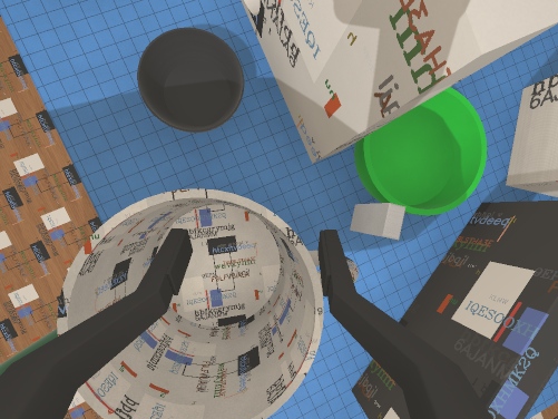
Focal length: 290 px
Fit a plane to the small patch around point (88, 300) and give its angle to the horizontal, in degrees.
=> 90
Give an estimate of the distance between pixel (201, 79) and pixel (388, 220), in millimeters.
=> 154
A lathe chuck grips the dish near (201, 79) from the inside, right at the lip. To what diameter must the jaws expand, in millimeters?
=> 61
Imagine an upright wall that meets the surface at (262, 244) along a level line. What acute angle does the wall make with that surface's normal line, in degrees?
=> 0
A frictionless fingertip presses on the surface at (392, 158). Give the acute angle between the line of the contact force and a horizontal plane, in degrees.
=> 90
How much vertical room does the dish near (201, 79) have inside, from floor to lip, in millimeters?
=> 22
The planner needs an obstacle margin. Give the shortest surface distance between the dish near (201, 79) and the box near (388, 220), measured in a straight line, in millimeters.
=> 105
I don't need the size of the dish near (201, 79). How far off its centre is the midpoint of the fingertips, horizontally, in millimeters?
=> 96
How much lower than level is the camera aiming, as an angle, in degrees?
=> 83
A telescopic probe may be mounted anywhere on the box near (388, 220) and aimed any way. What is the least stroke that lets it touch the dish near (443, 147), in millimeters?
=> 5
